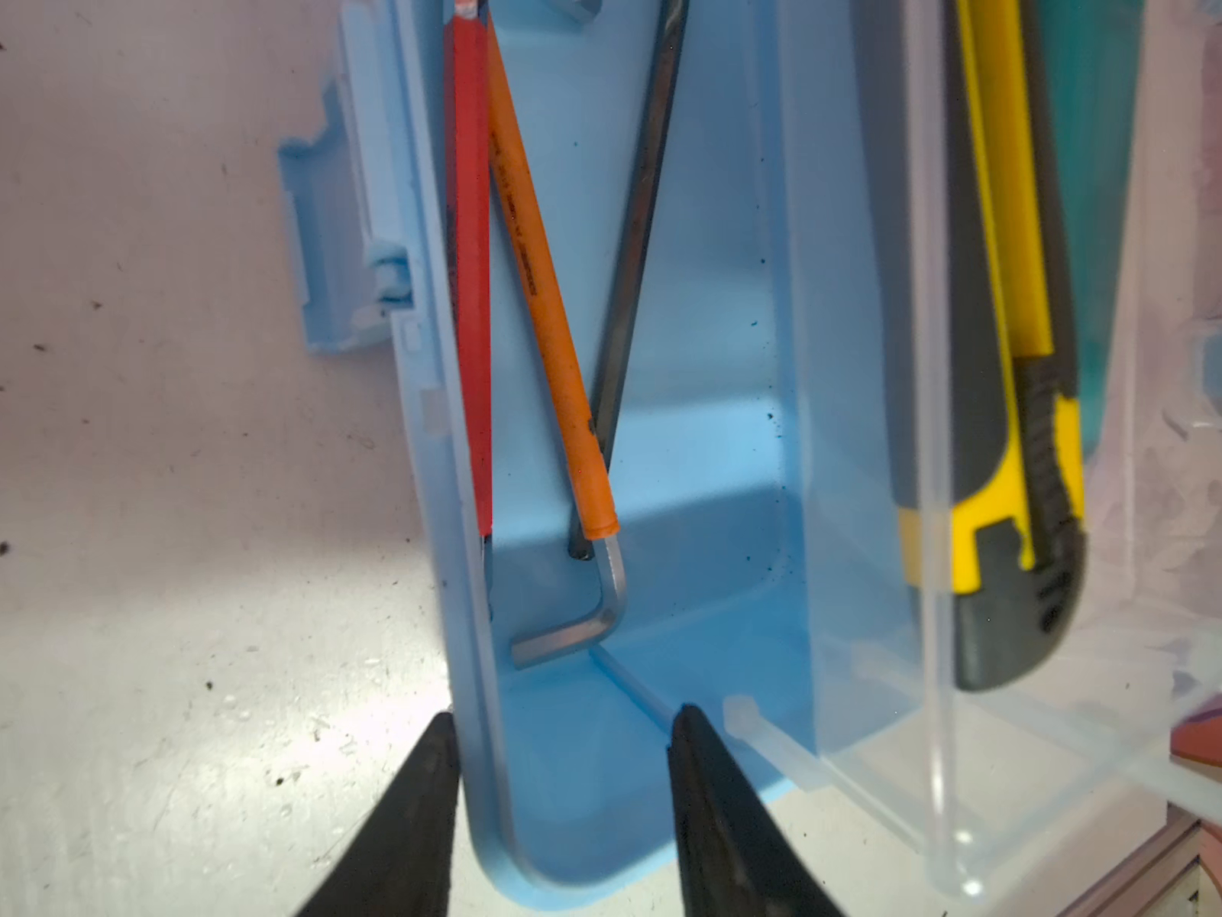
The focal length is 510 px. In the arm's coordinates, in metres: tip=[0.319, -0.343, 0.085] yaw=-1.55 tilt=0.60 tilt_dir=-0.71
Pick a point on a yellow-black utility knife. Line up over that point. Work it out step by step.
Yellow-black utility knife: pixel (1013, 396)
Going straight down, the gripper lands at: (460, 619)
Error right in the picture ≈ 0.061 m
Error up in the picture ≈ 0.059 m
Picture right, in the arm's axes = (cos(yaw), sin(yaw)) = (cos(-1.55), sin(-1.55)) = (0.021, -1.000)
Picture up, in the arm's axes = (-sin(yaw), cos(yaw)) = (1.000, 0.021)
Move = error right × picture right + error up × picture up = 0.061 × (0.021, -1.000) + 0.059 × (1.000, 0.021) = (0.060, -0.060) m
New position = tip + move = (0.319, -0.343) + (0.060, -0.060) = (0.379, -0.403) m
Distance to move = √(0.060² + (-0.060)²) = 0.085 m
Already lined up (within 0.02 m)? 0.085 ≥ 0.02, so no
